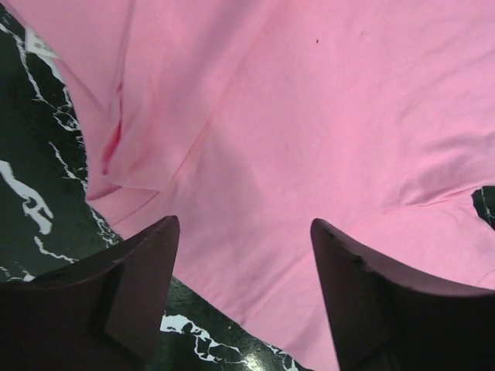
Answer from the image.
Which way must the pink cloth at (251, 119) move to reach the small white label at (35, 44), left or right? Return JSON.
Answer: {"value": "left"}
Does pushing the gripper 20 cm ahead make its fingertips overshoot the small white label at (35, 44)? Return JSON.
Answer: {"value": true}
